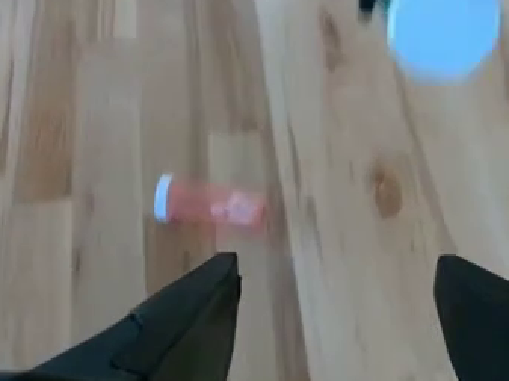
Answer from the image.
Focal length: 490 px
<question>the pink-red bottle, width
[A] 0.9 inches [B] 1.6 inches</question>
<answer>[A] 0.9 inches</answer>
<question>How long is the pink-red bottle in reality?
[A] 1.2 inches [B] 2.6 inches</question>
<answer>[B] 2.6 inches</answer>
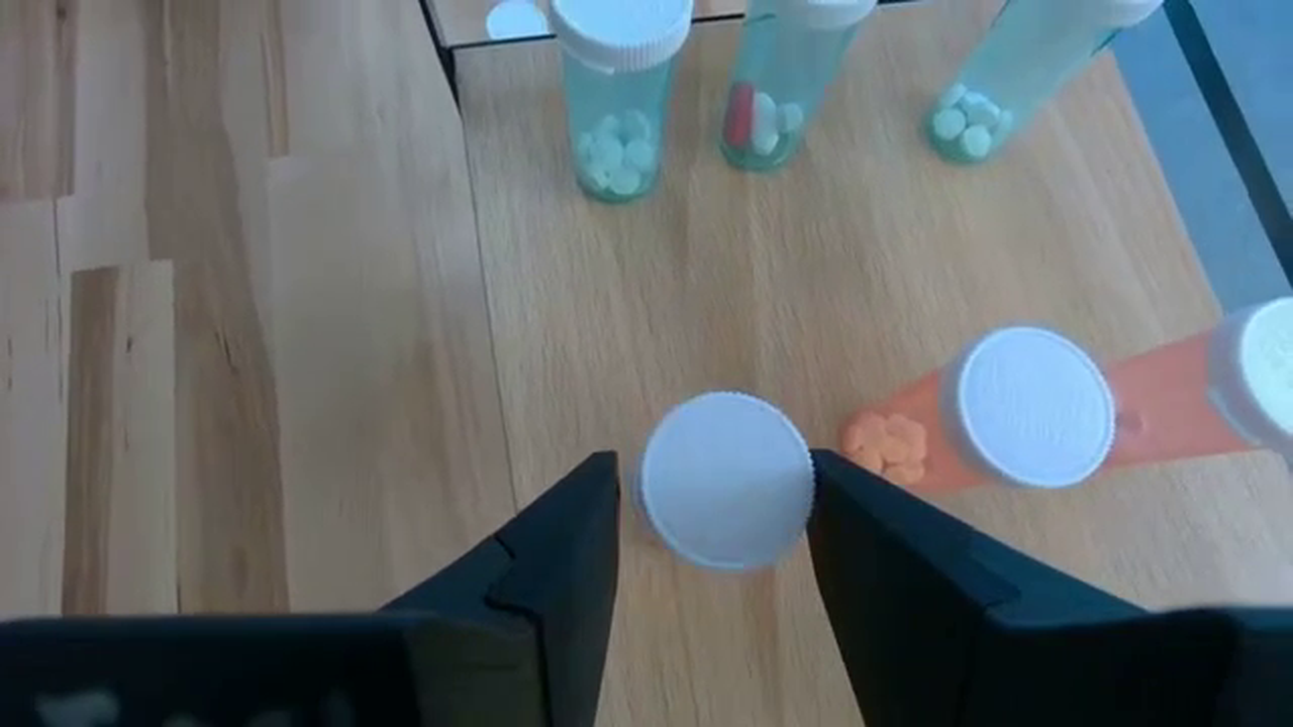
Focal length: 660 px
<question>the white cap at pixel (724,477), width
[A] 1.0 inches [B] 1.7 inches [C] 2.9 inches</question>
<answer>[A] 1.0 inches</answer>
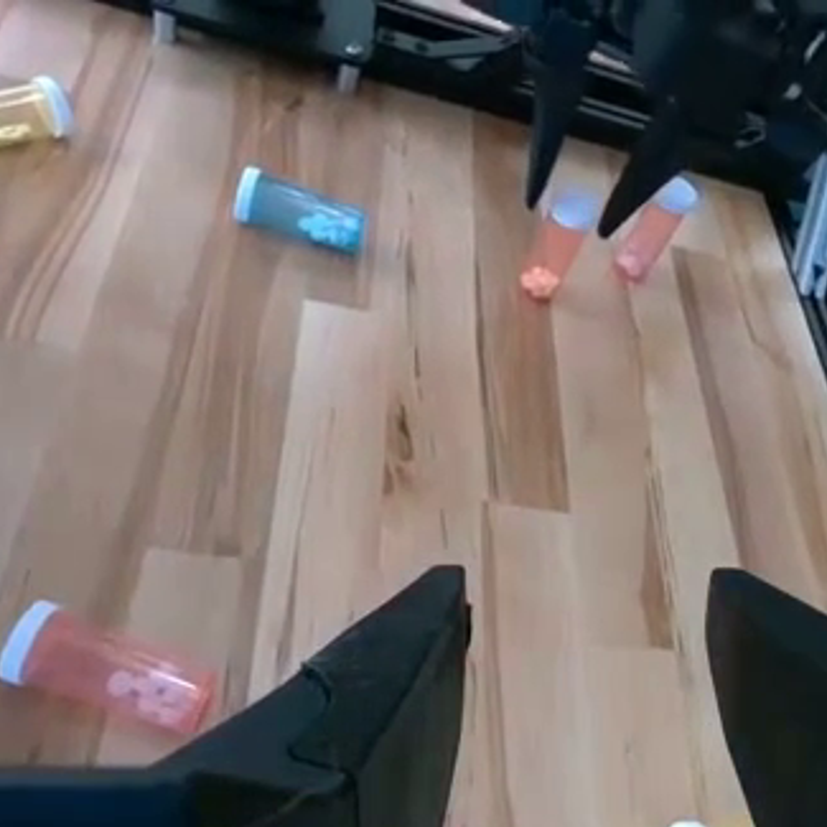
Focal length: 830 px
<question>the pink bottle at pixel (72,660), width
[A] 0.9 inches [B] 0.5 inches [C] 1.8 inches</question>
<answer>[A] 0.9 inches</answer>
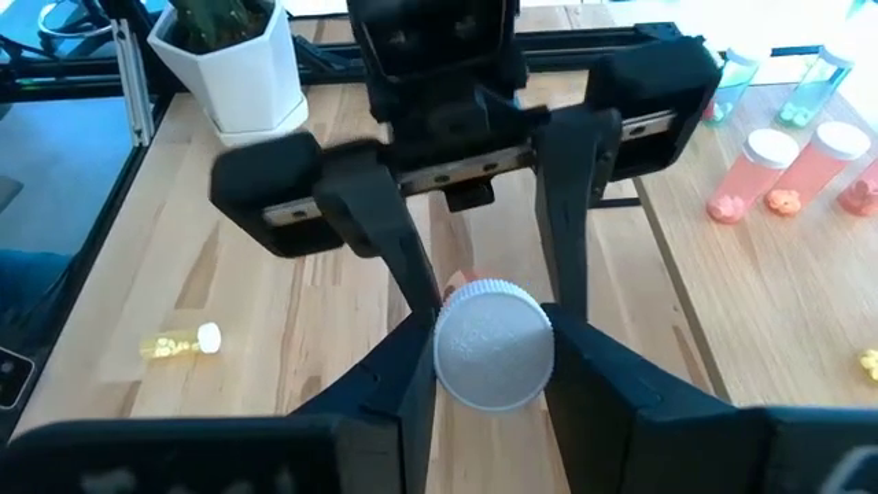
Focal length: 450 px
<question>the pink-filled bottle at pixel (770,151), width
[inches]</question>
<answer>1.0 inches</answer>
